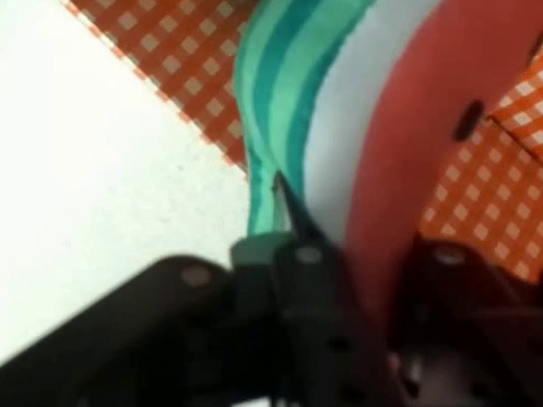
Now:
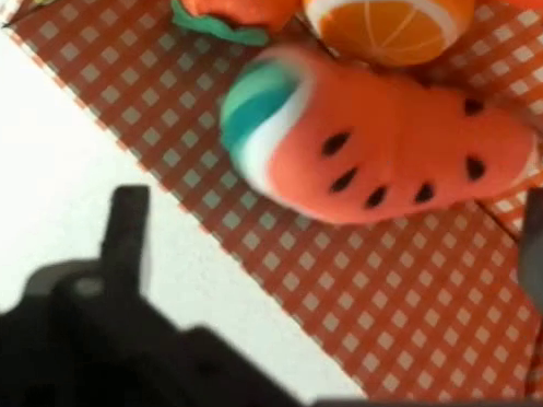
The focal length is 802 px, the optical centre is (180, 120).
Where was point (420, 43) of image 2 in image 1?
out of view
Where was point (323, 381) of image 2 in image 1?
hidden
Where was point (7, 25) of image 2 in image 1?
out of view
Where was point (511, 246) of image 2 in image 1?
out of view
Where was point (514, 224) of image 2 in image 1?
out of view
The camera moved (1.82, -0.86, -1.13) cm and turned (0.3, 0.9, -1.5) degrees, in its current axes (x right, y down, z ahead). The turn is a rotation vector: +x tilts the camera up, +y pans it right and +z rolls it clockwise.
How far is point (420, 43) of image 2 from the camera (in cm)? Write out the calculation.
Same point in image 1: out of view, so can't triangulate
Depth by eye ≈ 27.9 cm
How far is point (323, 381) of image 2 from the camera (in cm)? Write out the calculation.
Same point in image 1: hidden, so can't triangulate
Depth by eye ≈ 49.3 cm
